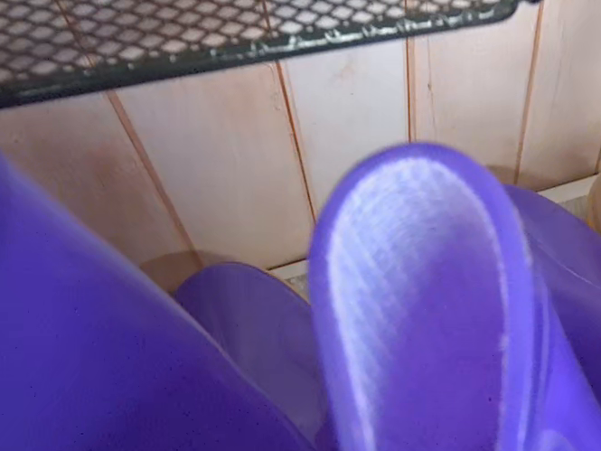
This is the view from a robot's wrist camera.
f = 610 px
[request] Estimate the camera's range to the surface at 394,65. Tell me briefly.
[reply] Somewhere near 31.1 cm.
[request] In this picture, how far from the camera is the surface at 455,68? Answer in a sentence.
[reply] The camera is 31.9 cm from the surface at 455,68.
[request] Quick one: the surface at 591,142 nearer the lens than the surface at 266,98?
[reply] no
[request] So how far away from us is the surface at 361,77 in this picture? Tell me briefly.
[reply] 31.2 cm, roughly.
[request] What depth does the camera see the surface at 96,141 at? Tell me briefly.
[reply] Estimated at 31.6 cm.
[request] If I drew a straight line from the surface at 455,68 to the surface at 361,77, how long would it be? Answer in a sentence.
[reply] My estimate is 5.1 cm.
